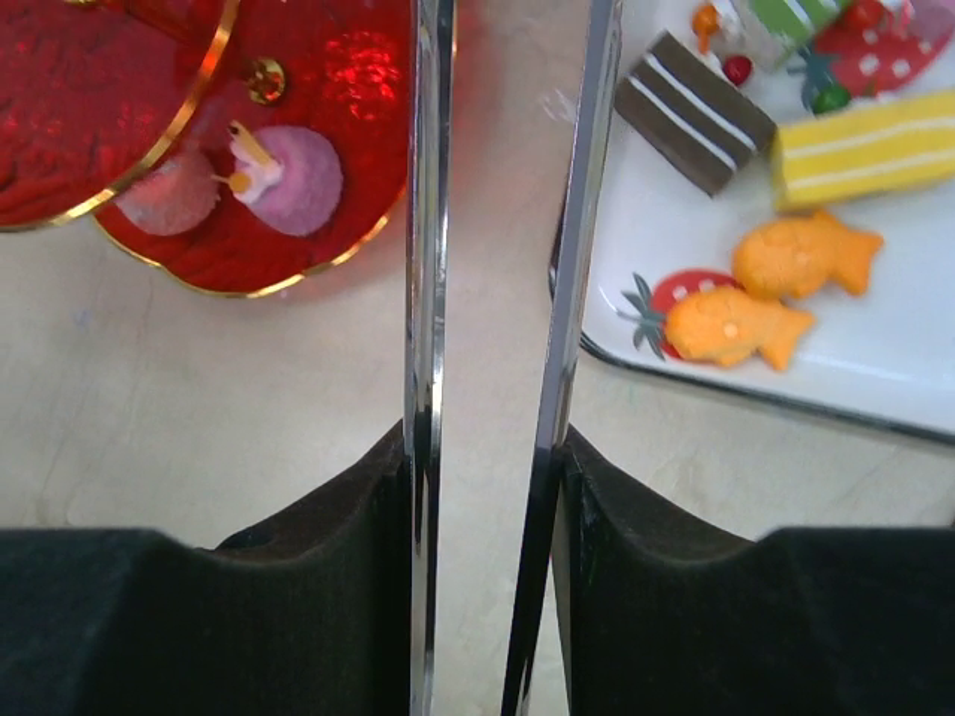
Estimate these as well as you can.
Suppose you stand behind the camera facing the same way. Which shoulder, right or left, is the pink toy cake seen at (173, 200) farther from? Format: JSON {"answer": "right"}
Would at least one of these be false in the camera view: 'the pink toy cake is right of the gripper', 'the gripper is left of the pink toy cake'? Format: JSON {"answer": "yes"}
Which border of the image, left or right, is nearer to the strawberry tray seen at (876, 357)? Format: JSON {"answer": "right"}
